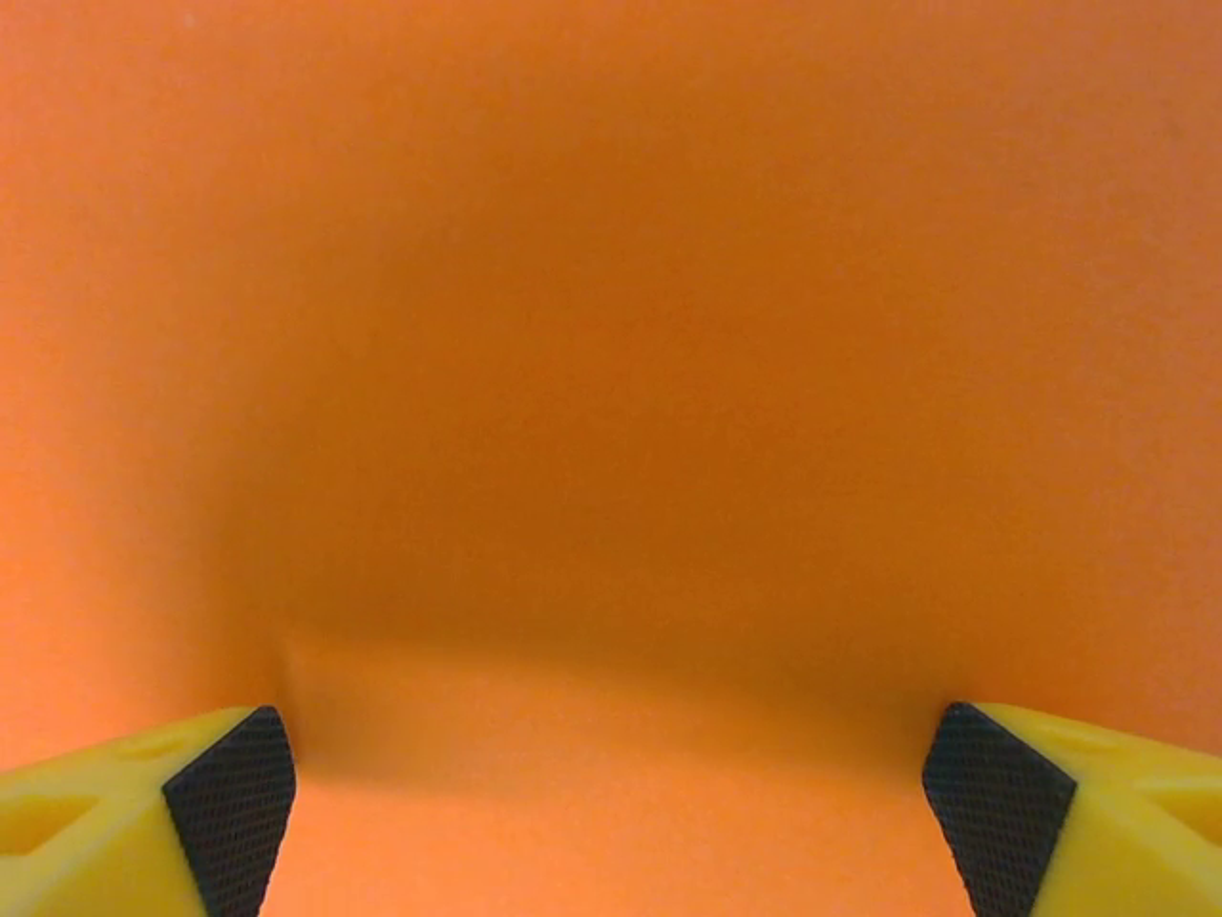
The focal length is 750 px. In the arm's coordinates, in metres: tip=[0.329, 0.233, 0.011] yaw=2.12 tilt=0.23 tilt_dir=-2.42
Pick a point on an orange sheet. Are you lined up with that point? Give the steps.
Orange sheet: at (608, 405)
Spot straight below the gripper: (614, 740)
Error right in the image ≈ 0.001 m
Error up in the image ≈ 0.043 m
Image right, in the arm's axes = (cos(yaw), sin(yaw)) = (cos(2.12), sin(2.12)) = (-0.522, 0.853)
Image up, in the arm's axes = (-sin(yaw), cos(yaw)) = (-0.853, -0.522)
Move = error right * image right + error up * image up = 0.001 * (-0.522, 0.853) + 0.043 * (-0.853, -0.522) = (-0.037, -0.022) m
New position = tip + move = (0.329, 0.233) + (-0.037, -0.022) = (0.292, 0.211) m
Distance to move = sqrt((-0.037)^2 + (-0.022)^2) = 0.043 m
Lined up (within 0.02 m)? 0.043 >= 0.02, so no
